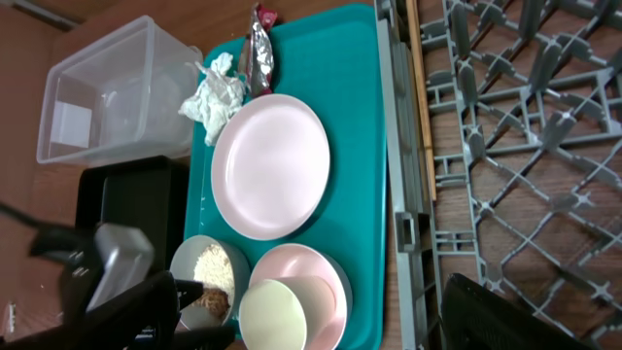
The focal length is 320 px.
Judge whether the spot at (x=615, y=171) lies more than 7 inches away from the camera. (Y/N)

Y

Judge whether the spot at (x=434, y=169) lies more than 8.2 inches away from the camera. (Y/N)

Y

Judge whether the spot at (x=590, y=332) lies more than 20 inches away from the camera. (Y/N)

N

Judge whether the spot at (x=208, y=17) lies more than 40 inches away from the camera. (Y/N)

N

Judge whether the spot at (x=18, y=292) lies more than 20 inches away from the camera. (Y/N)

Y

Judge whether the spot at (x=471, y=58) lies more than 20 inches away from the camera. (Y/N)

N

